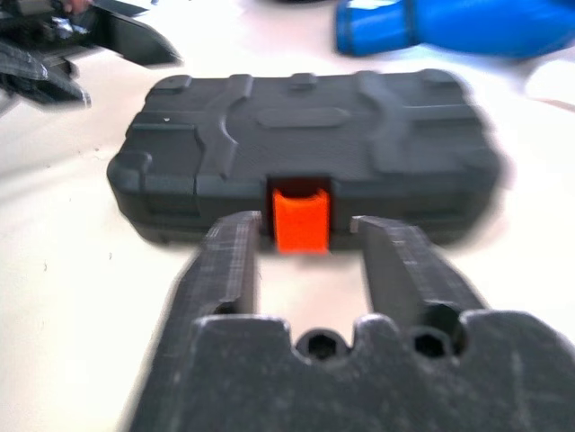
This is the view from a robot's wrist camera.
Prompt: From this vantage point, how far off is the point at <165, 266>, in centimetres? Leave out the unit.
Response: 21.3

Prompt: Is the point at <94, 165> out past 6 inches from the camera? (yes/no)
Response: yes

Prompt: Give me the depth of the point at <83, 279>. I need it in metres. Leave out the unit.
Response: 0.208

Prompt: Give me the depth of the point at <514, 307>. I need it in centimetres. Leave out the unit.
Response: 16.7

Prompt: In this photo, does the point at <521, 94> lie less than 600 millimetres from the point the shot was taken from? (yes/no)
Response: yes

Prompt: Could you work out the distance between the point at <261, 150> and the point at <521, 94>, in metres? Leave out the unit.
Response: 0.226

